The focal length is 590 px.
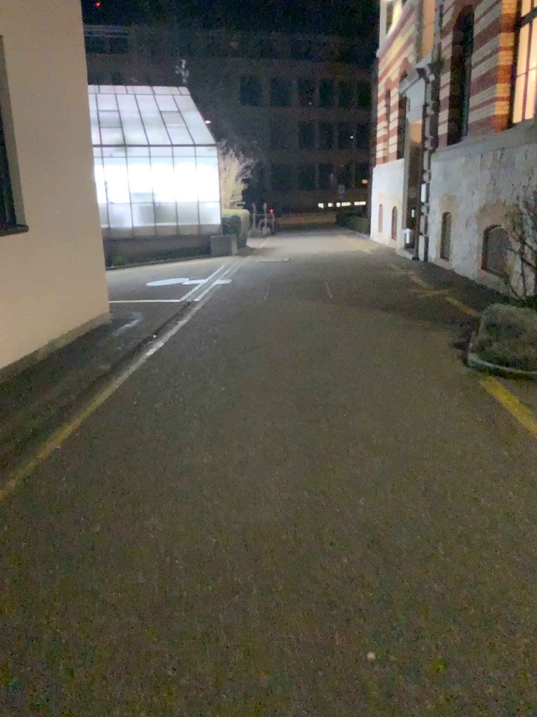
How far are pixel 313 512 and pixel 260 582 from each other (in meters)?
0.61

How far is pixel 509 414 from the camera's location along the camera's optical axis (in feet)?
13.6

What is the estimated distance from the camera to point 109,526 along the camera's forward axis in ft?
9.61

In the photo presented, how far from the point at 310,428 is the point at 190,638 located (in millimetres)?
2101

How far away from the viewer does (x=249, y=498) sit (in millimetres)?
3146

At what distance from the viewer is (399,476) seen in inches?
131

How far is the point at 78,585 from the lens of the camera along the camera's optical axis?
2475mm

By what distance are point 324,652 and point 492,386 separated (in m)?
3.18

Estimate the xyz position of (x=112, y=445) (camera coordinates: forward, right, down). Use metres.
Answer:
(3.96, -1.04, 0.63)

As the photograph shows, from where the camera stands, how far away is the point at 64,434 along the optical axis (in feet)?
13.8

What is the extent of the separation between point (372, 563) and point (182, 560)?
0.83 m

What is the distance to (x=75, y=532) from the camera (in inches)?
114

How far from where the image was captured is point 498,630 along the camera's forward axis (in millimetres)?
2104

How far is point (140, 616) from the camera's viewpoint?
89.1 inches

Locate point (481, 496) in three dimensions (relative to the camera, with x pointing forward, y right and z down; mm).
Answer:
(3061, 1106, 750)

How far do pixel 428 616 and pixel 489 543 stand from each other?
600 mm

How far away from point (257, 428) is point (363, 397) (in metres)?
0.98

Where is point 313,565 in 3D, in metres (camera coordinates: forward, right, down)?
(2.53, 0.20, 0.92)
